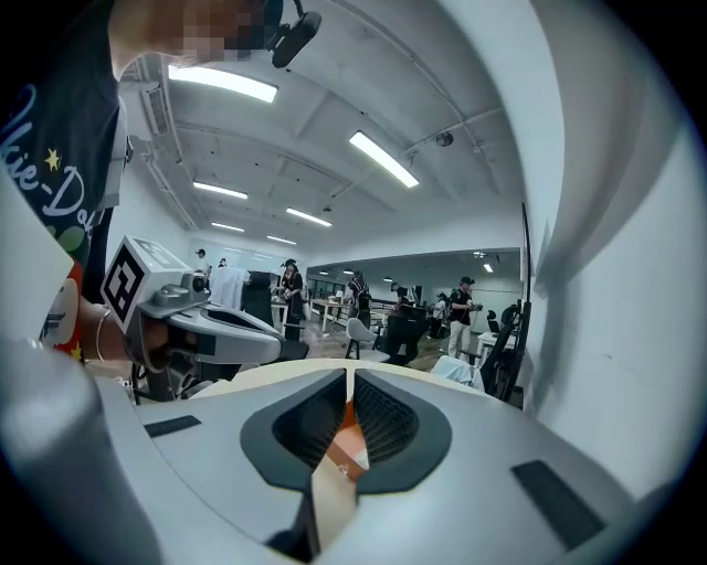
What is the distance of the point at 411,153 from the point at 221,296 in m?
2.941

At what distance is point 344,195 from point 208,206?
203.94 inches

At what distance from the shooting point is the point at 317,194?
4.126 m

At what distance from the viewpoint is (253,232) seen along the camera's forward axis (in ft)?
18.517

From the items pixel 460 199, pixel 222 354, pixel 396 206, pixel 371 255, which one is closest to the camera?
pixel 222 354

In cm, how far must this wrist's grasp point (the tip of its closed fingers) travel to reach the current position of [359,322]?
192.1

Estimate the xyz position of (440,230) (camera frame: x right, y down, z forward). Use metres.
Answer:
(1.872, -1.131, 3.088)

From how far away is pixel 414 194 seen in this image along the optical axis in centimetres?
331.6

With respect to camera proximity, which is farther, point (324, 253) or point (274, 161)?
point (324, 253)

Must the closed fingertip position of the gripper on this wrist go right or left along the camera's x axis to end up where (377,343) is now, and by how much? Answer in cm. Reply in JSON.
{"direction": "right", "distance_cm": 36.9}

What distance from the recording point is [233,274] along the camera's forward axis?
1455mm

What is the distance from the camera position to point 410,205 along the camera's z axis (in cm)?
370.7

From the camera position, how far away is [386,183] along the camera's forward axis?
10.423ft

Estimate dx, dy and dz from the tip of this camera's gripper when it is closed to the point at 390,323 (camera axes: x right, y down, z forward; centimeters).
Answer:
(51.4, 42.6, 187.5)

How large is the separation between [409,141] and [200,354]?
2.780 meters

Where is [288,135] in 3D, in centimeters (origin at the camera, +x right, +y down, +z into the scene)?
(-98.0, -244.2, 207.7)

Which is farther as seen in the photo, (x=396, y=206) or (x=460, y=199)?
(x=396, y=206)

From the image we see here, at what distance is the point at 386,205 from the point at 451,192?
1691 mm

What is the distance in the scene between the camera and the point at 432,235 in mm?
3228

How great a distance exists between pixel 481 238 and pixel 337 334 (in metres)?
3.900

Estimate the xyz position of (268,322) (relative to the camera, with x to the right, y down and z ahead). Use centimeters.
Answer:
(-83.1, 39.3, 161.0)

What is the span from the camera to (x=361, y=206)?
4.466m

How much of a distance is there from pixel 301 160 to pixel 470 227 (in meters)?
3.375

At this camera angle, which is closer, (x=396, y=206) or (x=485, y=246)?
(x=485, y=246)

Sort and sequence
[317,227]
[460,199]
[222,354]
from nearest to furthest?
[222,354], [460,199], [317,227]

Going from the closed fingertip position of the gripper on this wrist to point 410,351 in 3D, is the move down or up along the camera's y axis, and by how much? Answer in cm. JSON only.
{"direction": "down", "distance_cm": 78.3}

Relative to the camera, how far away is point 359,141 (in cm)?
159.4
